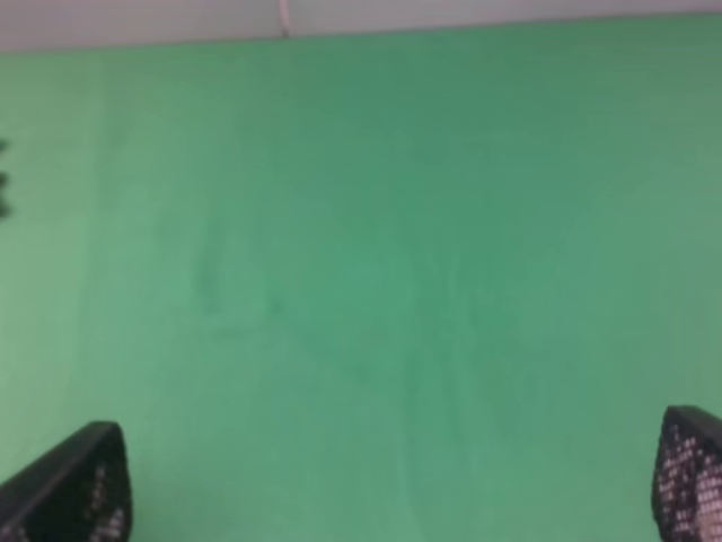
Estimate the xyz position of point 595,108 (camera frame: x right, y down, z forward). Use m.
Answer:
(0.189, -0.133, 0.566)

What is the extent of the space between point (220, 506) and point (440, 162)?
0.30 meters

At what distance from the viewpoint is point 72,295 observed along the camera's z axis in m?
0.47

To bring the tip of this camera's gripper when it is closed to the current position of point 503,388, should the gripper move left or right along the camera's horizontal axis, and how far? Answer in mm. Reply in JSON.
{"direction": "right", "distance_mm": 79}

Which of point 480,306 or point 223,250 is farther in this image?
point 223,250

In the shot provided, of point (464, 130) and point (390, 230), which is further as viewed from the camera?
point (464, 130)

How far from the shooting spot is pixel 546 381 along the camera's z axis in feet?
1.33

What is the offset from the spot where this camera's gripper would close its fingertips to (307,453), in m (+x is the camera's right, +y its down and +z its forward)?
(-0.034, 0.071, 0.263)

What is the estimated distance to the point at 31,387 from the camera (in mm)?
421

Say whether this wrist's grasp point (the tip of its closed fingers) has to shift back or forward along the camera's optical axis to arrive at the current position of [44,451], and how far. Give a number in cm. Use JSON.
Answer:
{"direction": "back", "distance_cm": 1.9}

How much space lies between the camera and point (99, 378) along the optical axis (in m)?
0.42

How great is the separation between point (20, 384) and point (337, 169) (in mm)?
264

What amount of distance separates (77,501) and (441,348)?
1.086 feet

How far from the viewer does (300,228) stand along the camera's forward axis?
49.4cm

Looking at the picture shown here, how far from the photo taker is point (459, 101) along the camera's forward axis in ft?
1.91

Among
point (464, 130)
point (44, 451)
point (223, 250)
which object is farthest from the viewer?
point (464, 130)

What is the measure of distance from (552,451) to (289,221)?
240 mm

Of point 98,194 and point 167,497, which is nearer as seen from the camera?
point 167,497

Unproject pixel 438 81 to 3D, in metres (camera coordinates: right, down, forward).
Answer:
(0.065, -0.165, 0.600)

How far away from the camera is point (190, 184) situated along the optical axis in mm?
530

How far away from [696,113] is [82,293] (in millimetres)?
486

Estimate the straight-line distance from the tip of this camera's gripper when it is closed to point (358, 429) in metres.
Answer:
0.28

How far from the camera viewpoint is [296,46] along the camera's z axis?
645mm

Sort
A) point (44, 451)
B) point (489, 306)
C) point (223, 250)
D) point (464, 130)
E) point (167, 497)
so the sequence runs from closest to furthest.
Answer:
point (44, 451) < point (167, 497) < point (489, 306) < point (223, 250) < point (464, 130)

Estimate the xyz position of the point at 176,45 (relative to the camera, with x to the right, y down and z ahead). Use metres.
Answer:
(-0.177, -0.213, 0.654)

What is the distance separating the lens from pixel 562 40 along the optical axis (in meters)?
0.63
